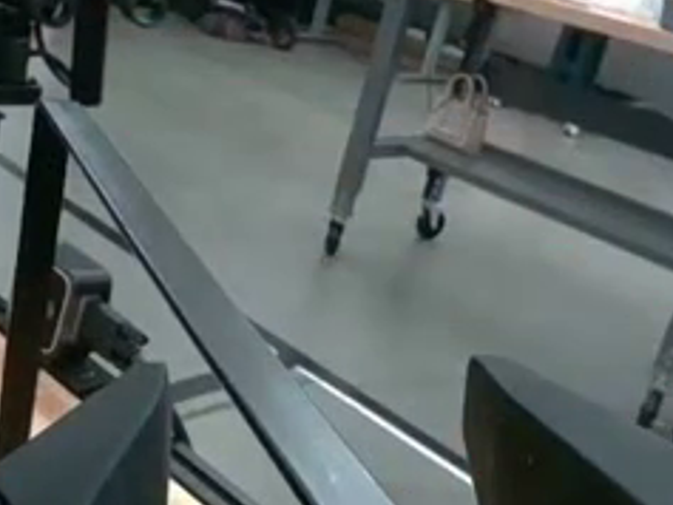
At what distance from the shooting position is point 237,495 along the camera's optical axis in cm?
40.1

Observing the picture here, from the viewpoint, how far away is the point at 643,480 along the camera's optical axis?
7.5cm

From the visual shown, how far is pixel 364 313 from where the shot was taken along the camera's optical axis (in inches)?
90.26

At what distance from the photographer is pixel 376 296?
2.405 metres

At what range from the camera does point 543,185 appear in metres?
2.348

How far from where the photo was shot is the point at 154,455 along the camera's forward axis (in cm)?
9.0

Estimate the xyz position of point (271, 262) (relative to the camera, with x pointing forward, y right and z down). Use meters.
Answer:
(2.425, -0.177, 0.026)

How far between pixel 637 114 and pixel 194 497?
8.191 ft

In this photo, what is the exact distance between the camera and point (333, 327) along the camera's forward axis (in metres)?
2.160

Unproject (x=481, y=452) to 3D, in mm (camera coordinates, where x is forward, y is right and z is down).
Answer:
(103, 15, 22)

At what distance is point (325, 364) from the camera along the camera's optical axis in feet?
6.497

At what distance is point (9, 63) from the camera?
84.7 centimetres

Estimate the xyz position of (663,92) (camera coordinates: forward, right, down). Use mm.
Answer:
(2681, 903, -450)
